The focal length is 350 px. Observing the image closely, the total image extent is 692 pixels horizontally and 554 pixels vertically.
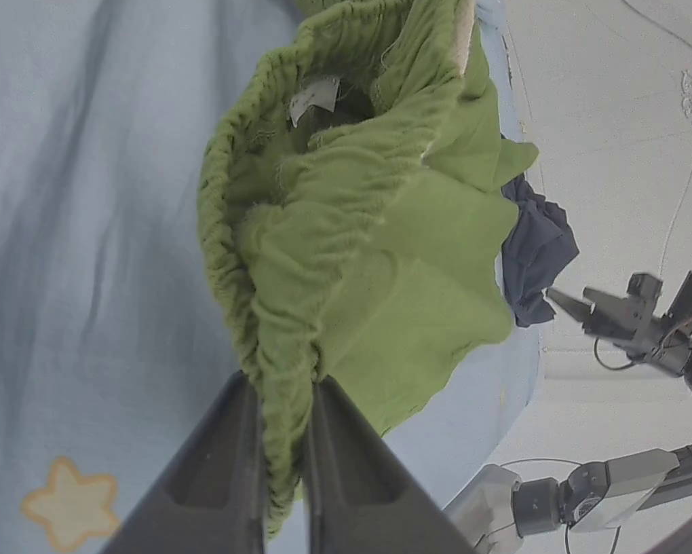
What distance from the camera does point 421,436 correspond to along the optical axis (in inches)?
12.45

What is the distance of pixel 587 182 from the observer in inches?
35.19

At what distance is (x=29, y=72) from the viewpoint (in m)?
0.073

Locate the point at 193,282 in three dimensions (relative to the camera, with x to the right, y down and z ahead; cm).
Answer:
(-6.1, 0.4, 13.5)

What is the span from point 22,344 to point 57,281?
23 mm

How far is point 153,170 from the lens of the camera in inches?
4.60

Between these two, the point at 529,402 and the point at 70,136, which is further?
the point at 529,402

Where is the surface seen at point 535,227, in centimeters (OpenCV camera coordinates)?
(31.7, -6.9, 56.2)

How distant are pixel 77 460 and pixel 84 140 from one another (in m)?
0.112

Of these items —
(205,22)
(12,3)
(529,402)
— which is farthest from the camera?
(529,402)

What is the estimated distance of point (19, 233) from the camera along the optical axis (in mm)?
80

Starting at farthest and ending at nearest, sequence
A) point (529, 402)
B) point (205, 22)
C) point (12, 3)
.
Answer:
1. point (529, 402)
2. point (205, 22)
3. point (12, 3)

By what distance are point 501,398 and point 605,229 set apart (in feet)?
1.999

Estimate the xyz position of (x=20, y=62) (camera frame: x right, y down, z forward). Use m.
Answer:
(-0.106, -0.065, 0.070)

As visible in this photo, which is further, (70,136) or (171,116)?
(171,116)

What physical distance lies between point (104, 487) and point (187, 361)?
0.058 m

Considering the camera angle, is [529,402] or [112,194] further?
[529,402]

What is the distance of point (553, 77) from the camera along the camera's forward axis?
0.947 metres

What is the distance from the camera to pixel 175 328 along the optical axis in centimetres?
12.9

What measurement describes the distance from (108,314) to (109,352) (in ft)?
0.044

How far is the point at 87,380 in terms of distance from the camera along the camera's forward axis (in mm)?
101

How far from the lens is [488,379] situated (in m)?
0.509
